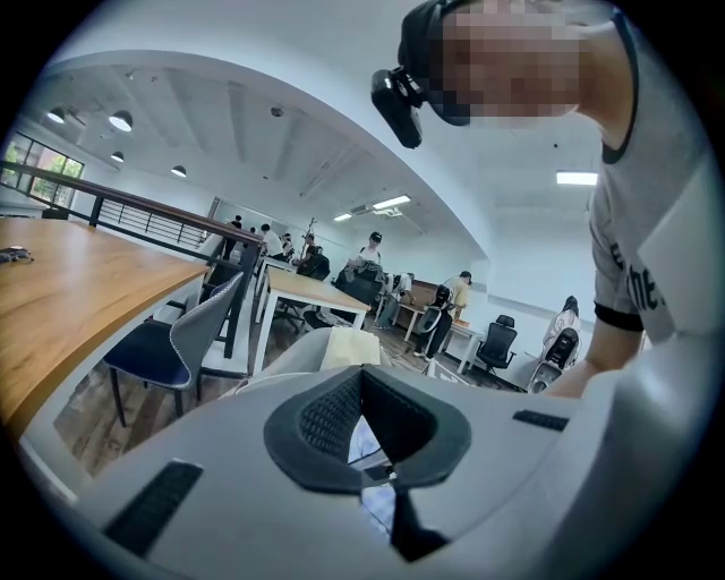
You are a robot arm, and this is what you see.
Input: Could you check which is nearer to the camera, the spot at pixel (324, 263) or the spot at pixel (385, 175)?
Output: the spot at pixel (324, 263)
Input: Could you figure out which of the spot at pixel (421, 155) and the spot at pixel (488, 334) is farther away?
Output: the spot at pixel (488, 334)
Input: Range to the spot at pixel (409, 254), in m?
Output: 4.5 metres
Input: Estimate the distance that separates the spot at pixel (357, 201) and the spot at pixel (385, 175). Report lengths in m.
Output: 1.8 metres
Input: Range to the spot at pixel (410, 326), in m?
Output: 3.5 metres
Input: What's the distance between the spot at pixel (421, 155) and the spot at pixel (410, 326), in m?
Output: 3.0 metres
